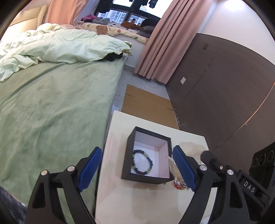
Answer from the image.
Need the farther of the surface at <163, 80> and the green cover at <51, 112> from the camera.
surface at <163, 80>
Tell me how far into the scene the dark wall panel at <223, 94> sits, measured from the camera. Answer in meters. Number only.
0.670
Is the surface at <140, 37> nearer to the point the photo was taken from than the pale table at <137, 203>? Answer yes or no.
No
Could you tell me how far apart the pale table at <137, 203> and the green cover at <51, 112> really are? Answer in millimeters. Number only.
326
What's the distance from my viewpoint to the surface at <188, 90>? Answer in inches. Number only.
46.1
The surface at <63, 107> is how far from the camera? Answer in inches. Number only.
10.2
